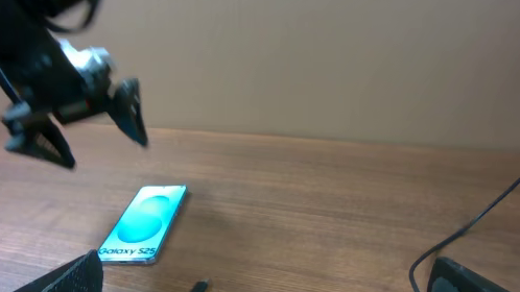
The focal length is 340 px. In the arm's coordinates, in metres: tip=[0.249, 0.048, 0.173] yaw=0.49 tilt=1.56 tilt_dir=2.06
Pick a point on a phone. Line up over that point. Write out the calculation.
Phone: at (131, 246)
Spot straight below the gripper: below the image
Offset right in the image ≈ -0.154 m
Offset up in the image ≈ 0.213 m
Image right, in the arm's axes = (cos(yaw), sin(yaw)) = (cos(0.49), sin(0.49)) = (0.882, 0.471)
Image up, in the arm's axes = (-sin(yaw), cos(yaw)) = (-0.471, 0.882)
Move = offset right × image right + offset up × image up = -0.154 × (0.882, 0.471) + 0.213 × (-0.471, 0.882) = (-0.236, 0.115) m
New position = tip + move = (0.249, 0.048) + (-0.236, 0.115) = (0.013, 0.163) m
Length of the move = √((-0.236)² + 0.115²) = 0.263 m
Already lined up (within 0.02 m)? 0.263 ≥ 0.02, so no
